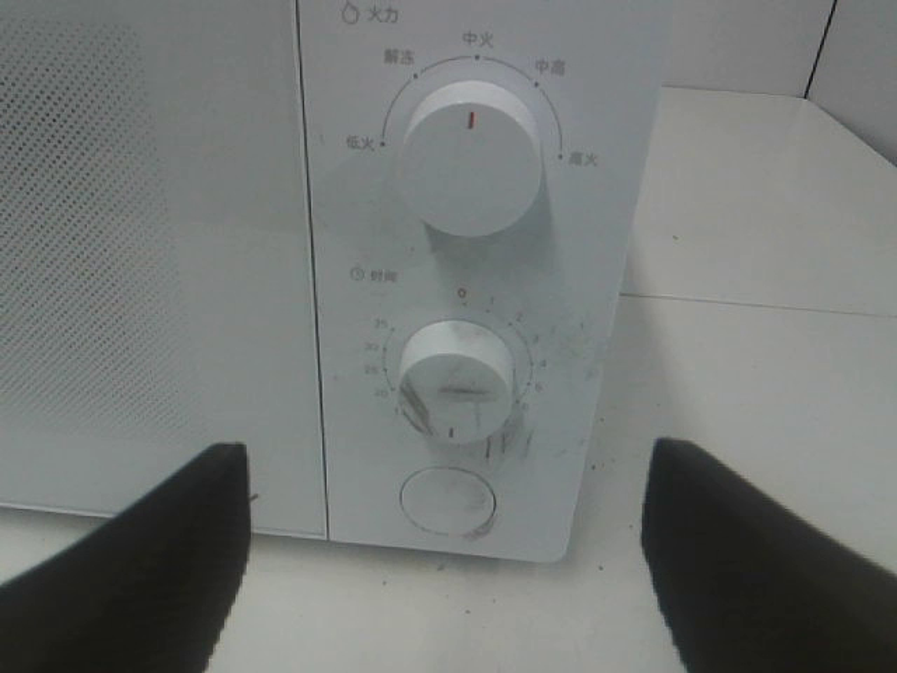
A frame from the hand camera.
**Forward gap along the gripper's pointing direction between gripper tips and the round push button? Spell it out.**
twelve centimetres

